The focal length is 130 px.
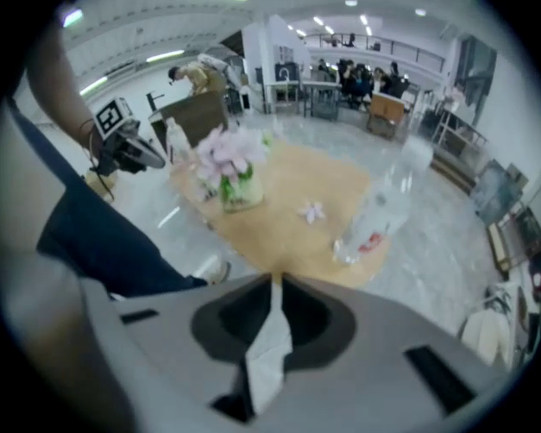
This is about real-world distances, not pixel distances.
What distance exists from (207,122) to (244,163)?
39.30 inches

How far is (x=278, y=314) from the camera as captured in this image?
1.795 ft

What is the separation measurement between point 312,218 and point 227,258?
651 mm

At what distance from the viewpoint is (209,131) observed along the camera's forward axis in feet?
2.902

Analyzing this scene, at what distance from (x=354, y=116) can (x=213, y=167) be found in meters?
3.246

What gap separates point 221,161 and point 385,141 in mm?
2841

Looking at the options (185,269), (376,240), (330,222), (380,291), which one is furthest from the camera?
(185,269)

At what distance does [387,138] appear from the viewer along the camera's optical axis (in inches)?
66.88

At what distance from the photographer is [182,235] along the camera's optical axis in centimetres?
91.2

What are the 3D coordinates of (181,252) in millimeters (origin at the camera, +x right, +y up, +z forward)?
(-642, -262, 825)

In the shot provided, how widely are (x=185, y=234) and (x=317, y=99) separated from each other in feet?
11.410

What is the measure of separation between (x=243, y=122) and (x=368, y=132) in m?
2.707

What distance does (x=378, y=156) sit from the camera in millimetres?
1286

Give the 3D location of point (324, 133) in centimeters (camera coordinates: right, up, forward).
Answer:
(87.6, 135.1, 177.0)

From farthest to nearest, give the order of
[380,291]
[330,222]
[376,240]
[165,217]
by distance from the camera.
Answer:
[165,217], [380,291], [330,222], [376,240]

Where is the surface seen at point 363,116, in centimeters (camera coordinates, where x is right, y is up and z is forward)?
(188.6, 202.1, 184.8)

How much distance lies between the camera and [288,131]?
189.5cm

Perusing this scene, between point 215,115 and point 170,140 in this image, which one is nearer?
point 170,140

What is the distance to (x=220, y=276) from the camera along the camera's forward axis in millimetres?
679

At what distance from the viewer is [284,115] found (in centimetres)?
270.7

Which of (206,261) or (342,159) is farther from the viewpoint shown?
(342,159)

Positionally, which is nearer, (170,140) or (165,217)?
(170,140)

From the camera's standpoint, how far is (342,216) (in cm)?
29.2
